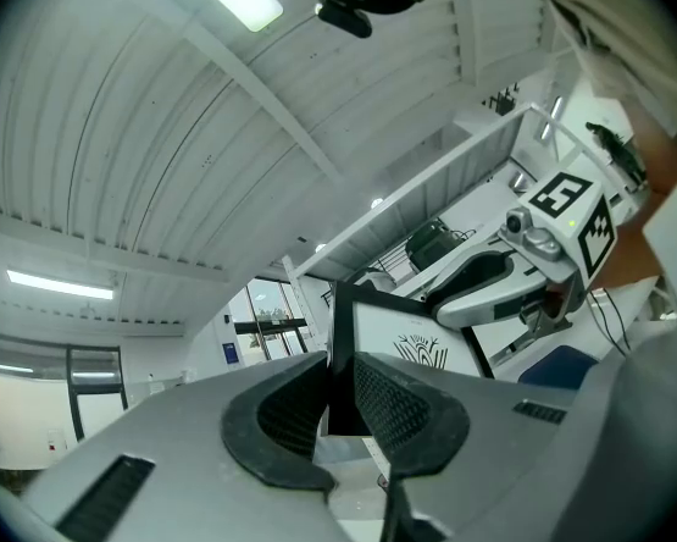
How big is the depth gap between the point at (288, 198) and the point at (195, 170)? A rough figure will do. 0.7 m
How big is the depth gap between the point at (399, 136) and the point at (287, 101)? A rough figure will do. 0.5 m
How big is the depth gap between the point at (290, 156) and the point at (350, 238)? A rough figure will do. 0.5 m
